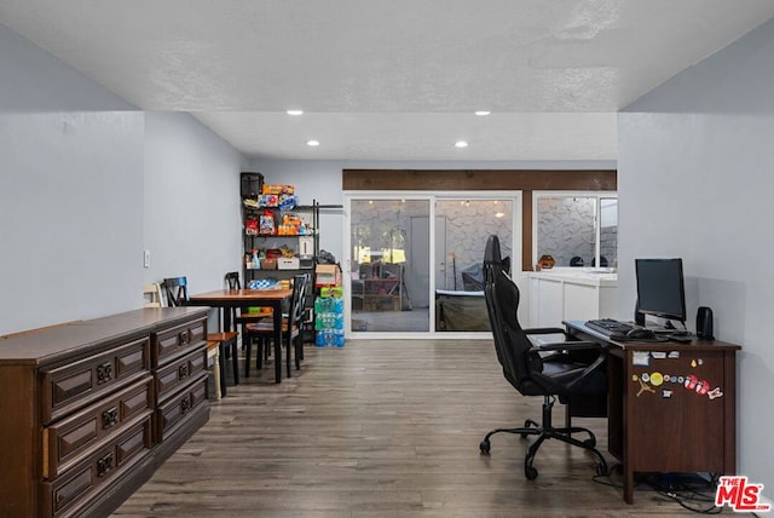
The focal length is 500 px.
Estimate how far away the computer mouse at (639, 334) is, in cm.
257.8
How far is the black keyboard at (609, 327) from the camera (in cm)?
289.6
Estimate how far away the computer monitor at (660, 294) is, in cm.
279.3
